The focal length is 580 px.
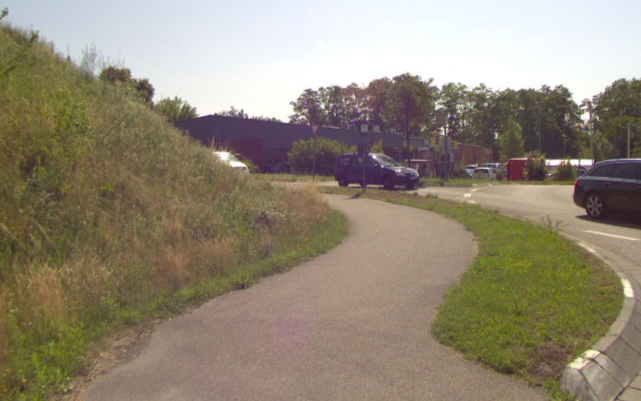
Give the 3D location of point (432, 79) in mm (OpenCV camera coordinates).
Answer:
(6018, -6315, 31351)

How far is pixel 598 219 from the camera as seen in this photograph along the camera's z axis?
14.3 m

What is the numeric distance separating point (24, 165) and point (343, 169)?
2014 cm

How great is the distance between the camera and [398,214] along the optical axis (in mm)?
15270

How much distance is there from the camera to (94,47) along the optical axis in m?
14.6

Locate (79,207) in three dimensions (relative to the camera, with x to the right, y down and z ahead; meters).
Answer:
(-3.49, 0.09, 8.14)

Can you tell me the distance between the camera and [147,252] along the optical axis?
7589 millimetres

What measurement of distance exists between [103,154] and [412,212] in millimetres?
8226

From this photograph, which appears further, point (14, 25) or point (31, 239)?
point (14, 25)

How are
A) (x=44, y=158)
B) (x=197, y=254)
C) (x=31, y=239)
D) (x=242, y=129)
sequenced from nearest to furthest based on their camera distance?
(x=31, y=239), (x=197, y=254), (x=44, y=158), (x=242, y=129)

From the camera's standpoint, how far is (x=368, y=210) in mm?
16470

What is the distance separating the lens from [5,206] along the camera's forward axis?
23.8ft

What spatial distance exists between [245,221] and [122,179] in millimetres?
2501

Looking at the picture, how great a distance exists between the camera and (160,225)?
8587 millimetres

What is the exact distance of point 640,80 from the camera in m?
22.7

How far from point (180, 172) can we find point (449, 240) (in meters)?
5.28

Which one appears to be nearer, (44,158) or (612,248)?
(44,158)

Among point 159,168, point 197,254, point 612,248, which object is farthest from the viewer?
point 159,168

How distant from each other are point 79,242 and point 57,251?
23.4 inches

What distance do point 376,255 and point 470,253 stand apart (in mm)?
1429

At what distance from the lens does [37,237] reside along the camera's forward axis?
23.9ft

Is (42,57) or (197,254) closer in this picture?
(197,254)

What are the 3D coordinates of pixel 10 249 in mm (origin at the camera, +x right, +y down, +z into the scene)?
(-3812, 575, 6904)
